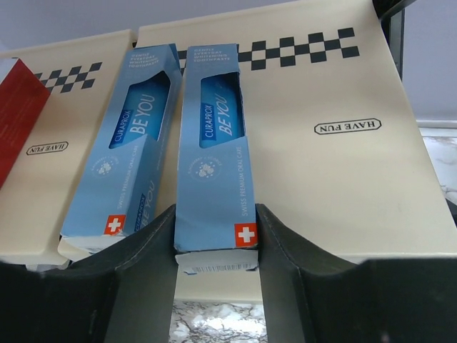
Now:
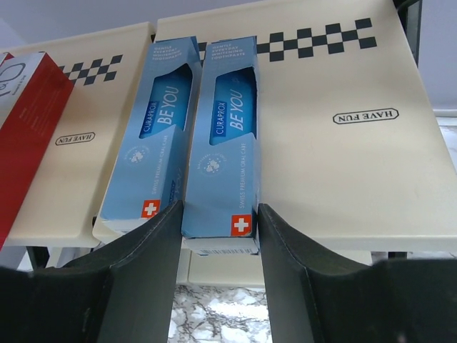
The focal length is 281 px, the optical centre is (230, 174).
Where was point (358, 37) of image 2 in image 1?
[340, 46]
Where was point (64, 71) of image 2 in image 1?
[41, 78]
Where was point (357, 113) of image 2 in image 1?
[339, 124]
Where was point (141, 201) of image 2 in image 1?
[105, 216]
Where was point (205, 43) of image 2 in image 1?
[185, 52]
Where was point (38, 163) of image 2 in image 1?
[6, 173]
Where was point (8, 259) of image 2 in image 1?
out of view
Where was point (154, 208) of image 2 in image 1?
[118, 224]
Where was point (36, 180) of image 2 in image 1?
[2, 192]
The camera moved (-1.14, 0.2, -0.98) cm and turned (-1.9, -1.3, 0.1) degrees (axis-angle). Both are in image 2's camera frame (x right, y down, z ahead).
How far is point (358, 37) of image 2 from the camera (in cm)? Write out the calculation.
Match in image 1: (340, 46)
Lens distortion: small
Without the rotation = (340, 46) rotated by (1.9, 1.3, -0.1) degrees = (349, 33)
Parallax in x = 349 - 358 = -9 px, too small to triangulate
Depth by eye ≈ 22.9 cm
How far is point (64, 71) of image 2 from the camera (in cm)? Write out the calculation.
Match in image 1: (41, 78)
Lens distortion: small
Without the rotation = (41, 78) rotated by (1.9, 1.3, -0.1) degrees = (48, 69)
Parallax in x = 48 - 64 = -16 px
Pixels from centre = 48 - 230 = -182 px
Depth = (focal length × move right - pixels from centre × move ahead) / parallax = (281 × (-1.14) - (-182) × (-0.98)) / (-16) = (-320.34 - 178.36) / (-16) = -498.7 / (-16) = 31.2 cm
